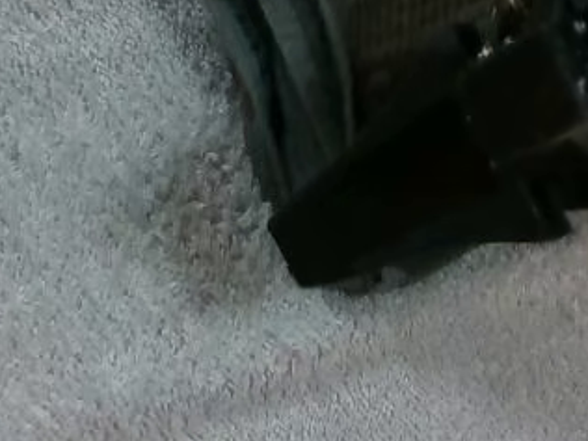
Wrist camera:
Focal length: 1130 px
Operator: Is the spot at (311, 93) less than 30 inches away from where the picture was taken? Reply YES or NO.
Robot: YES
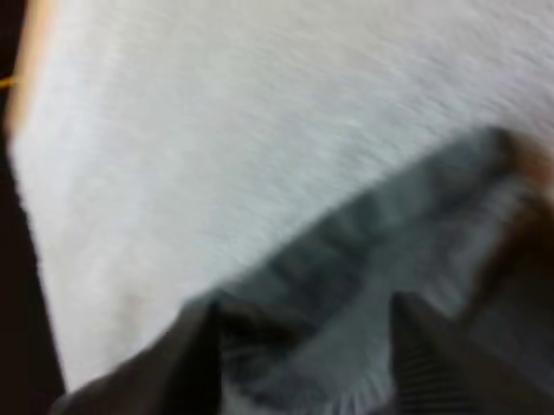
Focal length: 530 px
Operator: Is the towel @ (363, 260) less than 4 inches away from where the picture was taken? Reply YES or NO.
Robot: NO
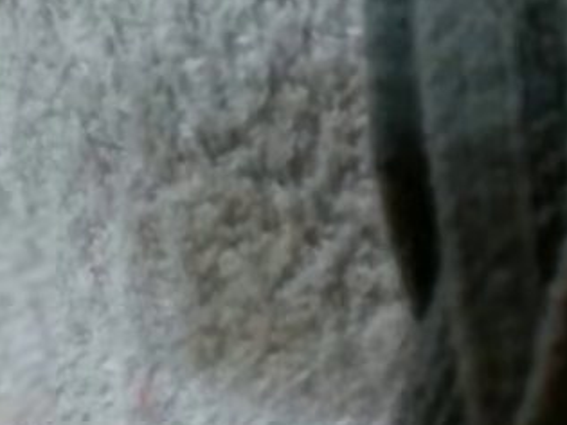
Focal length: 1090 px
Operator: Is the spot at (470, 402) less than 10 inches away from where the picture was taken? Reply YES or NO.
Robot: YES
